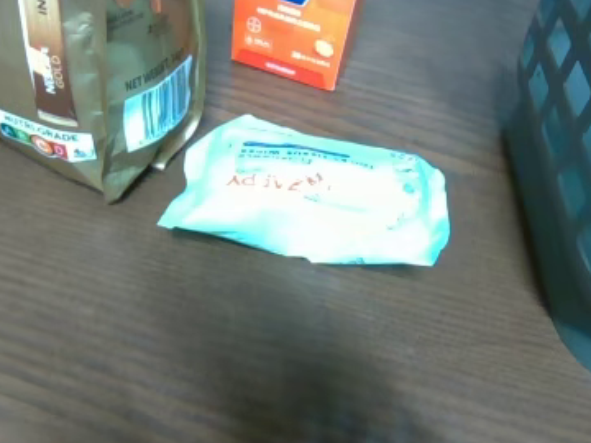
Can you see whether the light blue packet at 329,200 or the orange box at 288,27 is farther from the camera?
orange box
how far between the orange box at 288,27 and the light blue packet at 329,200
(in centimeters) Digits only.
13.0
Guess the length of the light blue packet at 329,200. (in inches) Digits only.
5.0
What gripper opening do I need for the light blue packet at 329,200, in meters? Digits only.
0.058
